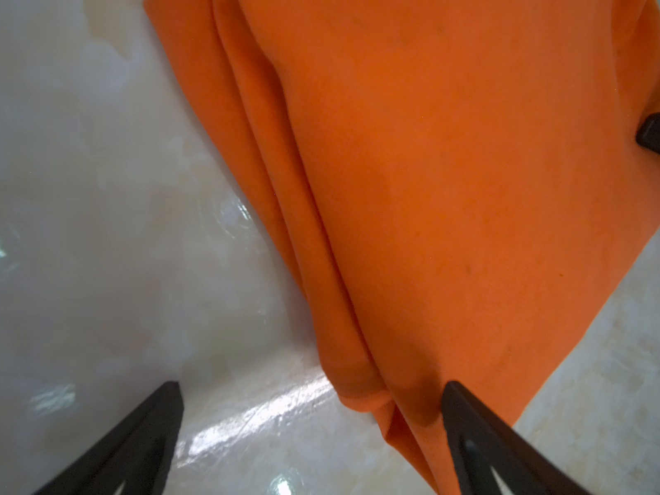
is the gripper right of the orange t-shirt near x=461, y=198 No.
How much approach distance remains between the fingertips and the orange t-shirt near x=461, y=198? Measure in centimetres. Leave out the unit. 4.5
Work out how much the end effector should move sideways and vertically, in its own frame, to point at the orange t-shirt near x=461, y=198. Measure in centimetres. right 5.9, up 5.2
